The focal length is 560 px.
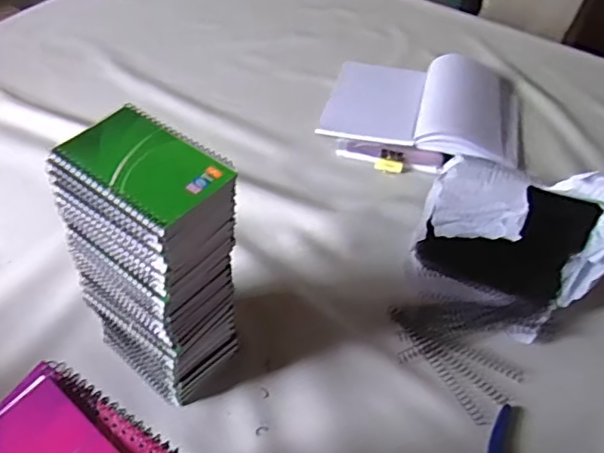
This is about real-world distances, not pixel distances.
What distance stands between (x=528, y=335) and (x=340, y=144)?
15.33 inches

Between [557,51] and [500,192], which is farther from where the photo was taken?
[557,51]

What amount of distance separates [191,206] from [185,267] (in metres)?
0.064

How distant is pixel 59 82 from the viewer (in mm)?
954

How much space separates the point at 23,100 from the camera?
2.972 feet

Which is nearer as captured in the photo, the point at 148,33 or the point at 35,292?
the point at 35,292

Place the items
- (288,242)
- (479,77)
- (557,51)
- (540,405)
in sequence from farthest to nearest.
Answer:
1. (557,51)
2. (479,77)
3. (288,242)
4. (540,405)

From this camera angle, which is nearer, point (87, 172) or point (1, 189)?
point (87, 172)

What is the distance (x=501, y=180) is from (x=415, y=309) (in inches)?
6.85

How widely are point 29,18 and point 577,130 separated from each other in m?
1.002

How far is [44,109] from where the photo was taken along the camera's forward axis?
89.7cm

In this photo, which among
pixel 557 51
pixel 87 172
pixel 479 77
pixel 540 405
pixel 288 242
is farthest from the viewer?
pixel 557 51

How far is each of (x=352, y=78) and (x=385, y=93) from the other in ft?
0.219

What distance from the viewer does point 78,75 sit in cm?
97.4

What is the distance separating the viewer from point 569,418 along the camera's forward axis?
61.1 centimetres

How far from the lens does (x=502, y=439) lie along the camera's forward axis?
594mm

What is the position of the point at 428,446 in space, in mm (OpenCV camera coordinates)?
(125, 224, 580)

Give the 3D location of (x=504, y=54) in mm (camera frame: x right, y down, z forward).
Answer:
(343, -295, 1056)

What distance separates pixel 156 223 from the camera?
1.277ft

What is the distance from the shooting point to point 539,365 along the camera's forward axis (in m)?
0.648

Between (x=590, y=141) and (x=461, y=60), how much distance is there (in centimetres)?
23.6

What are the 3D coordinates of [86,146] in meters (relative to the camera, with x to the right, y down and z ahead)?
(-0.174, -0.064, 0.436)

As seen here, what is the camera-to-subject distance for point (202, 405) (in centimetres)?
58.8
